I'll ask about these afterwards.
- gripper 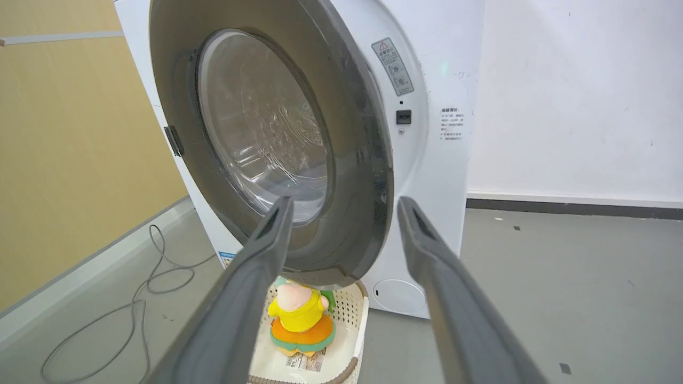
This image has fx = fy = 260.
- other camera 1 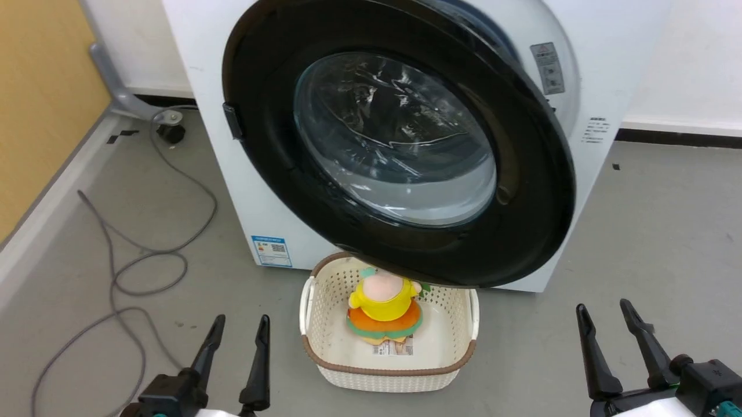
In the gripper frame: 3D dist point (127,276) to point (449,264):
1181 mm.
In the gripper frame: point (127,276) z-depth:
907 mm.
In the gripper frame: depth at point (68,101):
808 mm.
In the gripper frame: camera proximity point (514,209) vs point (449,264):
Point (449,264).
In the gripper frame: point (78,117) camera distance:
838 mm.
